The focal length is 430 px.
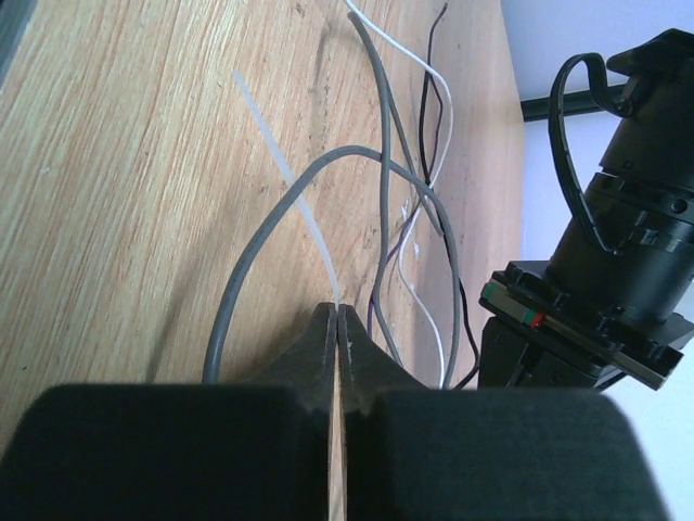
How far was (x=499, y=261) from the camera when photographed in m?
0.509

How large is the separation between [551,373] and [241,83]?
0.167 metres

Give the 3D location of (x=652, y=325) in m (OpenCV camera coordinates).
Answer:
(0.134, 0.027, 0.187)

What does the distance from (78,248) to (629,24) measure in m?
0.774

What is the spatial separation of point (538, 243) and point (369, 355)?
2.315 feet

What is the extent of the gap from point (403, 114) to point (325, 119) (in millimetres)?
86

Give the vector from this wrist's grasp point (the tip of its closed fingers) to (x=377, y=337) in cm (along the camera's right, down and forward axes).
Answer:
(1.9, 1.8, 5.8)

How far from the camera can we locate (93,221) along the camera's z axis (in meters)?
0.086

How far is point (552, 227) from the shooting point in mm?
719

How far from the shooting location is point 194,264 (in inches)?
4.27

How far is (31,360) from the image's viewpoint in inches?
3.00

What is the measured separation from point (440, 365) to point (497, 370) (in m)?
0.094

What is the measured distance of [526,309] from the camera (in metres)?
0.194

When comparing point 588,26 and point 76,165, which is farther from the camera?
point 588,26

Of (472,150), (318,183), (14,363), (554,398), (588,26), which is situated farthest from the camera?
(588,26)

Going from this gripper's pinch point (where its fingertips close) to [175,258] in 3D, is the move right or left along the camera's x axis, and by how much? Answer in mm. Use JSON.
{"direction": "left", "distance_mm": 37}

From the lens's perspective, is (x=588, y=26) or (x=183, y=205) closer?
(x=183, y=205)

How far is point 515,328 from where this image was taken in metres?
0.198

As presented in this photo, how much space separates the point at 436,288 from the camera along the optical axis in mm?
289

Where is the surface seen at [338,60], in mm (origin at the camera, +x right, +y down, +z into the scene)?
(-4, -83, 174)

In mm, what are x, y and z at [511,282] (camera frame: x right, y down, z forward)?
(78, 9, 205)

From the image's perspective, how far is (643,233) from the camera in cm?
17.8

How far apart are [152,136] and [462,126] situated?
0.305 meters

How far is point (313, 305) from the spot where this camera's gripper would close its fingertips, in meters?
0.011

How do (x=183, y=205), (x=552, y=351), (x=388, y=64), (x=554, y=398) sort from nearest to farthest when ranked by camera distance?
(x=554, y=398)
(x=183, y=205)
(x=552, y=351)
(x=388, y=64)

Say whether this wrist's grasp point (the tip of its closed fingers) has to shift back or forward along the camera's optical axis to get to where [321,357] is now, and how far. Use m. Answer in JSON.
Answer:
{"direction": "back", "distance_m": 0.055}

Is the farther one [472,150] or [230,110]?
[472,150]
